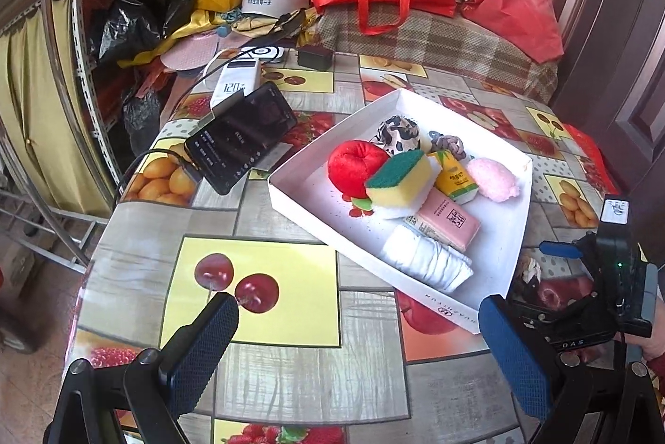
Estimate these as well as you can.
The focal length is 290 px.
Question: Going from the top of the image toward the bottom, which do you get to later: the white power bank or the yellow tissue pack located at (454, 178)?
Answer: the yellow tissue pack

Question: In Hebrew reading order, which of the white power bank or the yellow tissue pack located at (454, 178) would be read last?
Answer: the white power bank

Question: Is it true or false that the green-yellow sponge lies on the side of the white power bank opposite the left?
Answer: true

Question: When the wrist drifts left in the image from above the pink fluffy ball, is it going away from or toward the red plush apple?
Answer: toward

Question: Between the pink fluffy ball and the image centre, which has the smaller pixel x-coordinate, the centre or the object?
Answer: the centre

